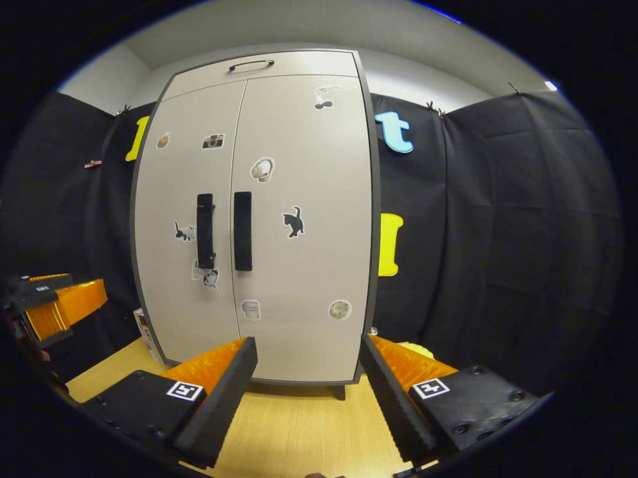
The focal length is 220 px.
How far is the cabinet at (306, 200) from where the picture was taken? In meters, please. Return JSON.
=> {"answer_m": 0.355}
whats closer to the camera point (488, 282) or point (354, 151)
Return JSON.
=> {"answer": "point (354, 151)"}
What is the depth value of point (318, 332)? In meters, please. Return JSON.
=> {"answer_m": 0.375}
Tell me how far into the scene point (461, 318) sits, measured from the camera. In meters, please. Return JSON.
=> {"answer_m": 0.730}
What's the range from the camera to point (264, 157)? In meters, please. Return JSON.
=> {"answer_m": 0.346}
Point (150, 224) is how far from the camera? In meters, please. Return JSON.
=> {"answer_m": 0.349}
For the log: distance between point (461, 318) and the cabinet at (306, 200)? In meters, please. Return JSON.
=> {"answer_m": 0.896}
